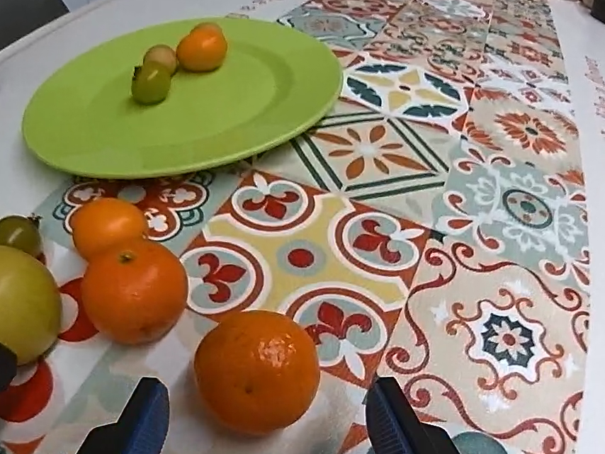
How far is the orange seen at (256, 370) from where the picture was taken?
12.6 cm
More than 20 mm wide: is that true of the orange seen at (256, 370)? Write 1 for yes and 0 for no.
1
